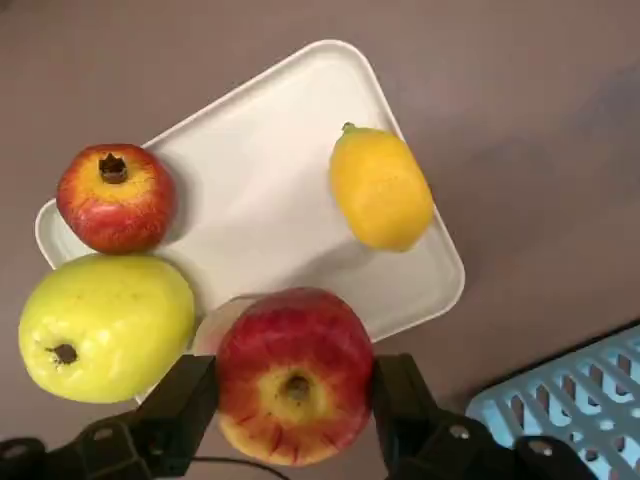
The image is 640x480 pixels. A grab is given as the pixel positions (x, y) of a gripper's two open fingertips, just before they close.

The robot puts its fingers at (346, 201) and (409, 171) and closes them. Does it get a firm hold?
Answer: No

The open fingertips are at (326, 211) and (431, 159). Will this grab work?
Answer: Yes

